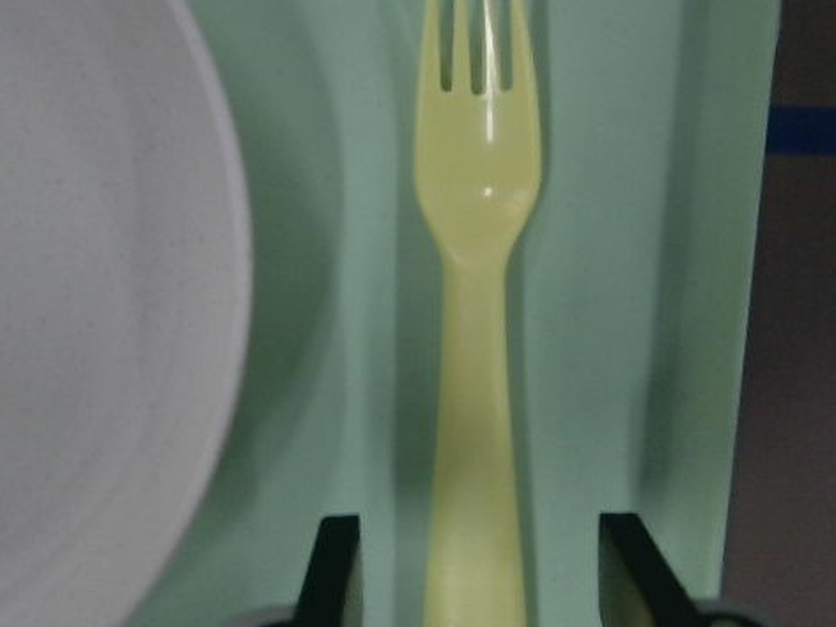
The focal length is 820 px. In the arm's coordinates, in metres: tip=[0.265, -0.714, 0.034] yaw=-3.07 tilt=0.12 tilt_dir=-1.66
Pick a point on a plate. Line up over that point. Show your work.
Plate: pixel (50, 259)
Spot straight below the gripper: (472, 533)
Gap right in the picture ≈ -0.092 m
Gap up in the picture ≈ 0.062 m
Picture right, in the arm's axes = (cos(yaw), sin(yaw)) = (cos(-3.07), sin(-3.07)) = (-0.997, -0.072)
Picture up, in the arm's axes = (-sin(yaw), cos(yaw)) = (0.072, -0.997)
Move = gap right × picture right + gap up × picture up = -0.092 × (-0.997, -0.072) + 0.062 × (0.072, -0.997) = (0.096, -0.055) m
New position = tip + move = (0.265, -0.714) + (0.096, -0.055) = (0.361, -0.769) m
Distance to move = √(0.096² + (-0.055)²) = 0.111 m
Lined up already (within 0.02 m)? 0.111 ≥ 0.02, so no
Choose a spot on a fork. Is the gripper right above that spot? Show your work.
Fork: pixel (475, 139)
Spot straight below the gripper: (472, 533)
Gap right in the picture ≈ 0.002 m
Gap up in the picture ≈ 0.085 m
Picture right, in the arm's axes = (cos(yaw), sin(yaw)) = (cos(-3.07), sin(-3.07)) = (-0.997, -0.072)
Picture up, in the arm's axes = (-sin(yaw), cos(yaw)) = (0.072, -0.997)
Move = gap right × picture right + gap up × picture up = 0.002 × (-0.997, -0.072) + 0.085 × (0.072, -0.997) = (0.004, -0.085) m
New position = tip + move = (0.265, -0.714) + (0.004, -0.085) = (0.269, -0.799) m
Distance to move = √(0.004² + (-0.085)²) = 0.085 m
Lined up (within 0.02 m)? 0.085 ≥ 0.02, so no
